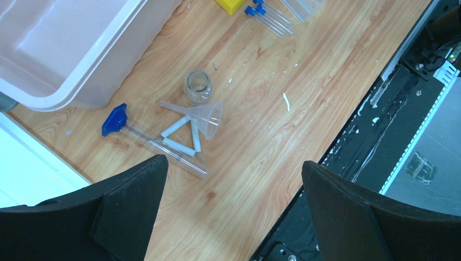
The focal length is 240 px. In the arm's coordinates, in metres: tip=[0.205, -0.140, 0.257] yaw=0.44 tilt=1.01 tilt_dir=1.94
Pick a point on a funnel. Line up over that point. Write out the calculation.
Funnel: at (205, 114)
Where the gripper would land: (219, 162)
Error right in the picture ~ -0.025 m
Error up in the picture ~ 0.075 m
Picture right, in the arm's axes = (cos(yaw), sin(yaw)) = (cos(0.44), sin(0.44)) = (0.905, 0.426)
Picture up, in the arm's axes = (-sin(yaw), cos(yaw)) = (-0.426, 0.905)
Move = error right * picture right + error up * picture up = -0.025 * (0.905, 0.426) + 0.075 * (-0.426, 0.905) = (-0.055, 0.057) m
Target = tip + move = (0.205, -0.140) + (-0.055, 0.057) = (0.150, -0.083) m
Length of the move = sqrt((-0.055)**2 + 0.057**2) = 0.079 m
Lined up already (within 0.02 m)? 0.079 >= 0.02, so no
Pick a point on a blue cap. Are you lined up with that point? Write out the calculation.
Blue cap: at (114, 123)
Where the gripper would land: (219, 162)
Error right in the picture ~ -0.157 m
Error up in the picture ~ 0.054 m
Picture right, in the arm's axes = (cos(yaw), sin(yaw)) = (cos(0.44), sin(0.44)) = (0.905, 0.426)
Picture up, in the arm's axes = (-sin(yaw), cos(yaw)) = (-0.426, 0.905)
Move = error right * picture right + error up * picture up = -0.157 * (0.905, 0.426) + 0.054 * (-0.426, 0.905) = (-0.165, -0.018) m
Target = tip + move = (0.205, -0.140) + (-0.165, -0.018) = (0.040, -0.158) m
Length of the move = sqrt((-0.165)**2 + (-0.018)**2) = 0.166 m
Lined up (within 0.02 m)? 0.166 >= 0.02, so no
